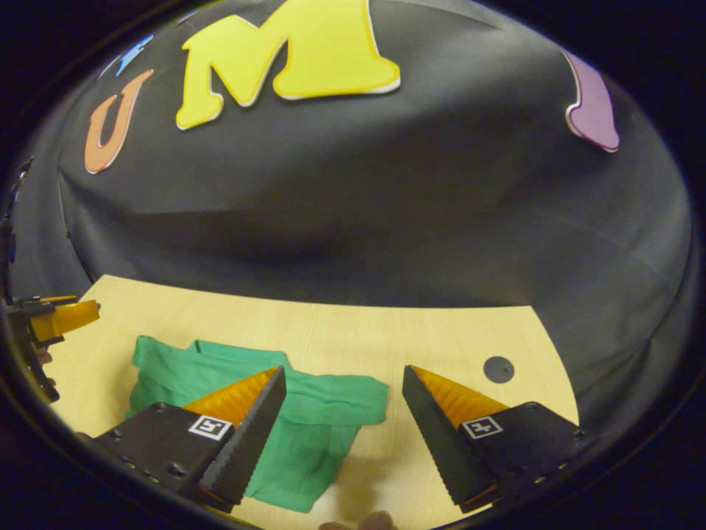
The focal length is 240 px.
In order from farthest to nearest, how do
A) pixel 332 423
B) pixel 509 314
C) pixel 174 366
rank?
pixel 509 314 → pixel 174 366 → pixel 332 423

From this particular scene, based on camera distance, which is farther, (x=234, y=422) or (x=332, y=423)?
(x=332, y=423)

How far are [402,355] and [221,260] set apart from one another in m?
0.365

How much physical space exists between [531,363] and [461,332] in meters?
0.146

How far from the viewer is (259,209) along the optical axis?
0.317 m

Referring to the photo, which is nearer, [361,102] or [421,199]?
[361,102]

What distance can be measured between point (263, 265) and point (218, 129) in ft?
0.886

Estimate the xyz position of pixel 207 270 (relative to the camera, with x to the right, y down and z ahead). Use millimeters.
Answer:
(-300, 11, 417)

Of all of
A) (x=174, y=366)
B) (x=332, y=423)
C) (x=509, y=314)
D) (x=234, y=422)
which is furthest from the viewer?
(x=509, y=314)

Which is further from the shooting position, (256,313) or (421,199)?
(256,313)

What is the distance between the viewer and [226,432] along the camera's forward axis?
5.4cm

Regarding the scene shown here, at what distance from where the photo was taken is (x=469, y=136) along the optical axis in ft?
0.698

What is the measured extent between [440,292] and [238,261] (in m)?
0.364

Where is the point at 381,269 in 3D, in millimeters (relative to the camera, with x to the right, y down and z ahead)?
(45, 7, 369)

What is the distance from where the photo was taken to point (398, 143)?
23.7 cm

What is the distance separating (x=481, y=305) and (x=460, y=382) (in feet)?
0.626

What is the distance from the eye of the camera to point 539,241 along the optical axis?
0.942 ft

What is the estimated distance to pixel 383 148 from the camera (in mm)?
243

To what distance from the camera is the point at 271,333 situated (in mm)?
332

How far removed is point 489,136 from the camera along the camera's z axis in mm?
206

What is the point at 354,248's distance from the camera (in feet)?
1.148

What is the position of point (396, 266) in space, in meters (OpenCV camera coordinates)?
(0.067, 0.003, 0.364)
